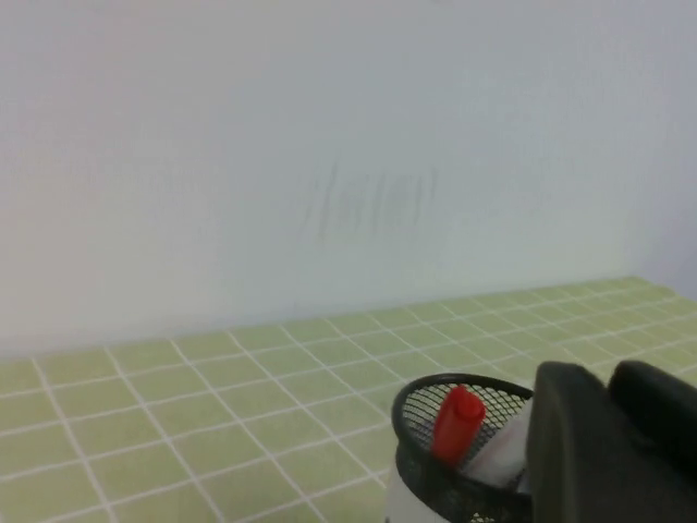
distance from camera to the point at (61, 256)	457 mm
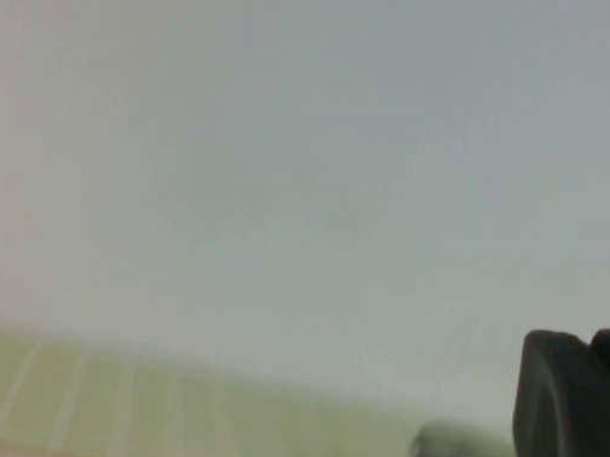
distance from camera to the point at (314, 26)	679 mm
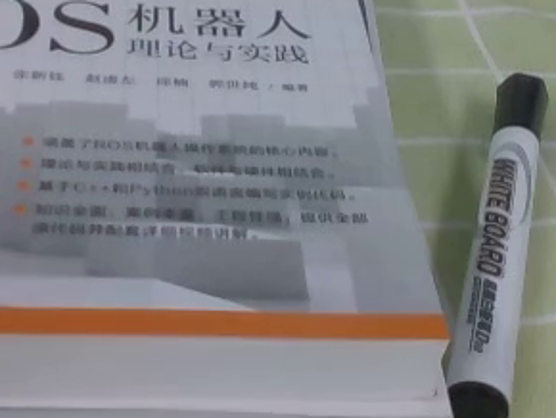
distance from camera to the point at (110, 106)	315 mm
